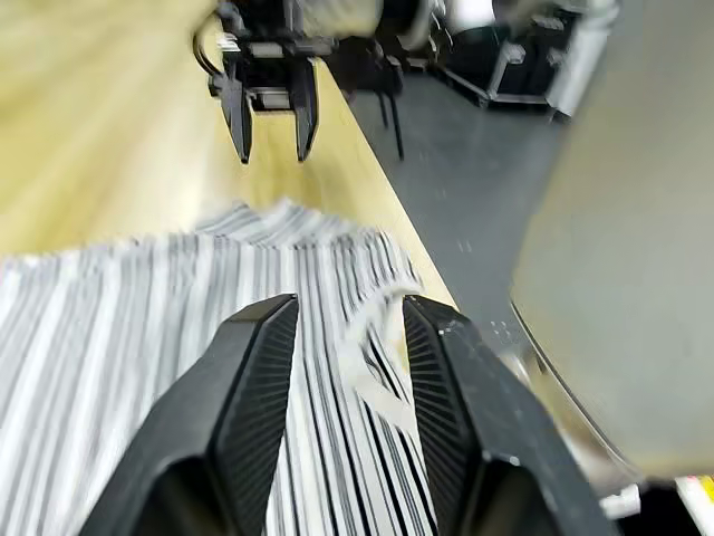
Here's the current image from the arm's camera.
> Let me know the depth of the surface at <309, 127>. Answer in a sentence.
In this image, the depth of the surface at <309, 127> is roughly 0.29 meters.
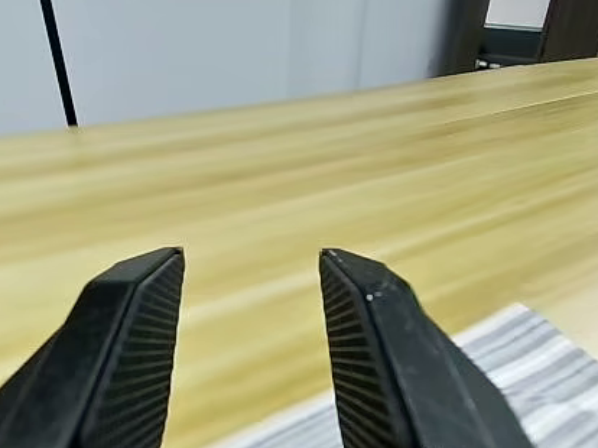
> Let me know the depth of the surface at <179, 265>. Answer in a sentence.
In this image, the depth of the surface at <179, 265> is roughly 0.09 meters.
